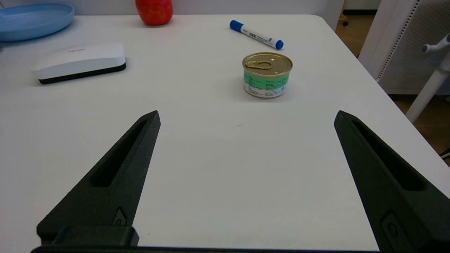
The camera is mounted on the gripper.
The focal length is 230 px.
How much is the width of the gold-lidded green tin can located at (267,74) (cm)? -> 6.7 cm
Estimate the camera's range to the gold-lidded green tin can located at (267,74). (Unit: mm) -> 328 mm
